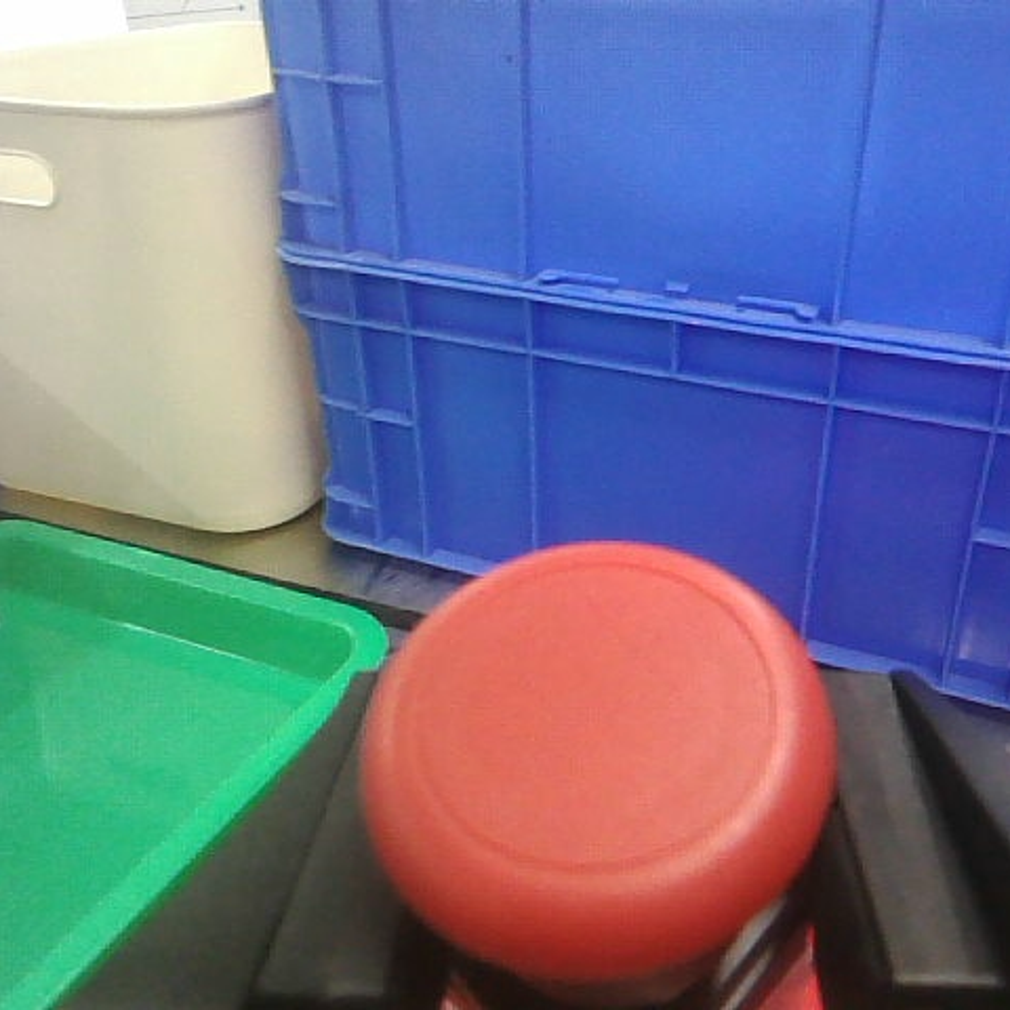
The side of the image the green tray at (142, 684) must move toward to reach the glossy red cap at (600, 737) is the right.
Pushing the green tray at (142, 684) to the glossy red cap at (600, 737) moves it, in depth from the camera, closer
